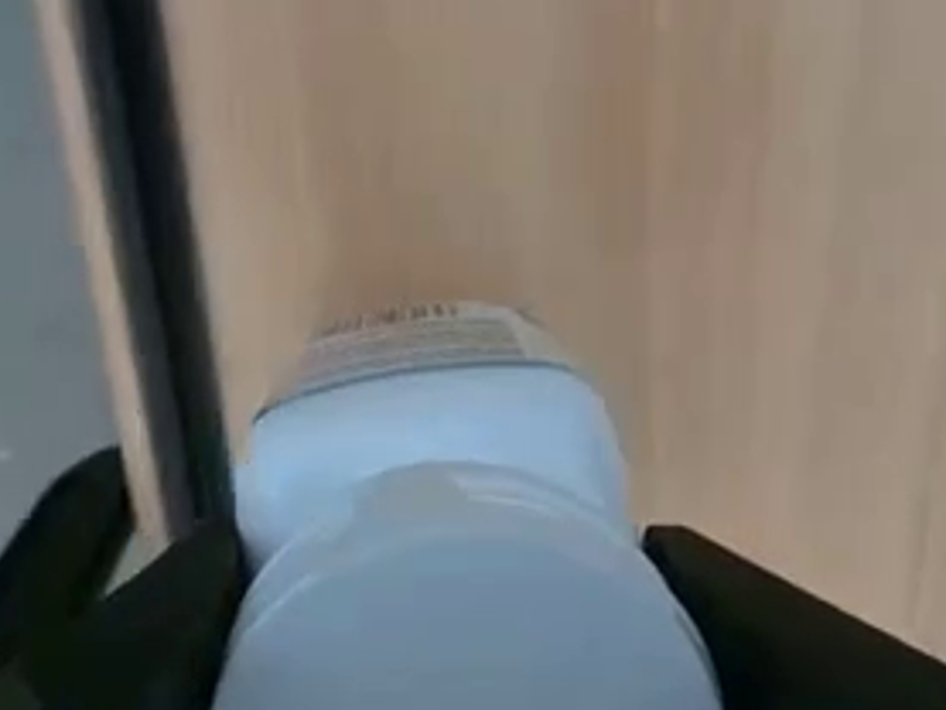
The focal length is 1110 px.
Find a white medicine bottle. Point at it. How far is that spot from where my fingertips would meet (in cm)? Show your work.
Where the fingertips would meet: pixel (471, 572), depth ≈ 11.0 cm
White medicine bottle: pixel (462, 694), depth ≈ 8.2 cm
Forward = object depth - fingertip depth = 8.2 - 11.0 = -2.8 cm
Right of the fingertips ≈ -0.3 cm
Down from the fingertips ≈ 0.4 cm
Total distance = √(forward² + right² + down²) = √((-2.8)² + (-0.3)² + 0.4²) = 2.8 cm
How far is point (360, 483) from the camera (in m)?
0.096
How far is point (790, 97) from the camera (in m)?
0.143
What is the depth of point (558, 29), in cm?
14.2
